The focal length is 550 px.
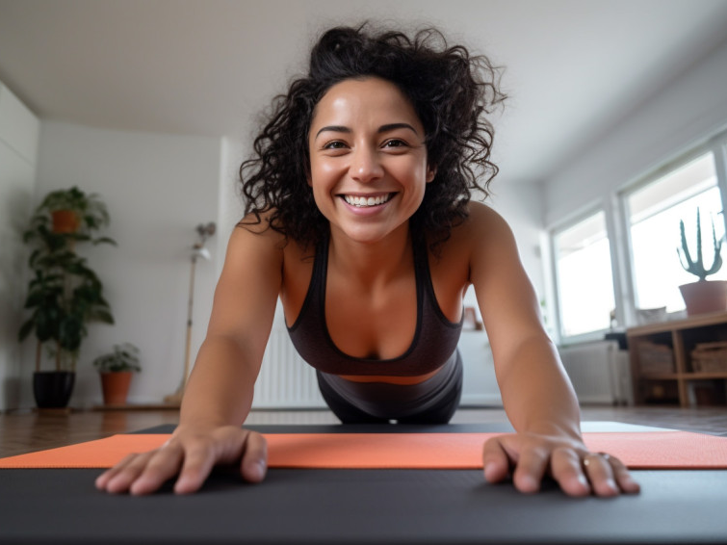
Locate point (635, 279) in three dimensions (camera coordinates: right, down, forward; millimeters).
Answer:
(2346, 63, 4820)

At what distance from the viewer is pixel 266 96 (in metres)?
4.48

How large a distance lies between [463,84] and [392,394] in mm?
817

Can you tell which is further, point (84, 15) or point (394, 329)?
point (84, 15)

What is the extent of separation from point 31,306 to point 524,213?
4.92 metres

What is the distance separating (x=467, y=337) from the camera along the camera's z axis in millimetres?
5531

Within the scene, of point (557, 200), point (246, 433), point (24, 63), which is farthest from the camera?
point (557, 200)

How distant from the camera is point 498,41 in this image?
382cm

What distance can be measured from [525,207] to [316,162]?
560 cm

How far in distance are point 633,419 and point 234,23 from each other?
3.30 metres

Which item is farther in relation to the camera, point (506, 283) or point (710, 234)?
point (710, 234)

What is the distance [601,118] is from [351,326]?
437 centimetres

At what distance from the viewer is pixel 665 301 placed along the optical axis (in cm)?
448

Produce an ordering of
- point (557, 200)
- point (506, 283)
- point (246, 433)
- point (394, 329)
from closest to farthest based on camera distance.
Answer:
1. point (246, 433)
2. point (506, 283)
3. point (394, 329)
4. point (557, 200)

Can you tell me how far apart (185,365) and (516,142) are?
144 inches

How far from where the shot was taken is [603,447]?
3.28 feet

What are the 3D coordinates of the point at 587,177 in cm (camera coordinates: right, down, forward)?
(218, -92, 542)

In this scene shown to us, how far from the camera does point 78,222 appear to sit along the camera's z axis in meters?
4.42

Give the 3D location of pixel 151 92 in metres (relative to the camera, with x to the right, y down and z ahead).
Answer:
(-1.72, -1.46, 4.42)

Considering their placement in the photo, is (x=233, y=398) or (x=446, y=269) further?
(x=446, y=269)

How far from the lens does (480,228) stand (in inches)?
46.4

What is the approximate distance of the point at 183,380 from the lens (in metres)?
4.63

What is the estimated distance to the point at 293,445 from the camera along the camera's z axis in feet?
3.41
